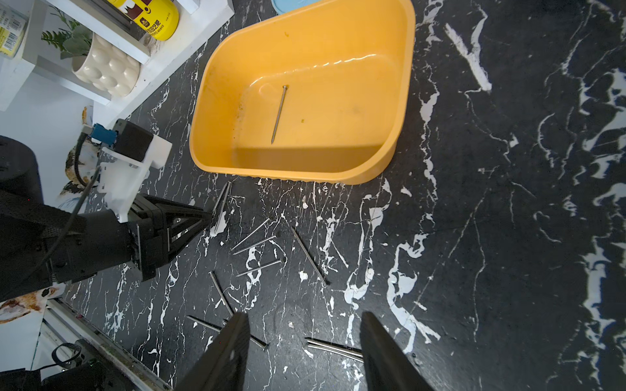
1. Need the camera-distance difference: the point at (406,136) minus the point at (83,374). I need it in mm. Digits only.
-140
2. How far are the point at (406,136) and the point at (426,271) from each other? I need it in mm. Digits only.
122
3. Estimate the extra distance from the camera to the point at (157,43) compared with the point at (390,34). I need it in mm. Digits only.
256
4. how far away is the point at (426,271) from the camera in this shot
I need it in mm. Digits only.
195
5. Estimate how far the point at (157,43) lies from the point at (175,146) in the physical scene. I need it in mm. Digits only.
242
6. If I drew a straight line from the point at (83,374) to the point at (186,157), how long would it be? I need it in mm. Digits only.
375
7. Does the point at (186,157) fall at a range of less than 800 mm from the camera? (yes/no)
Yes
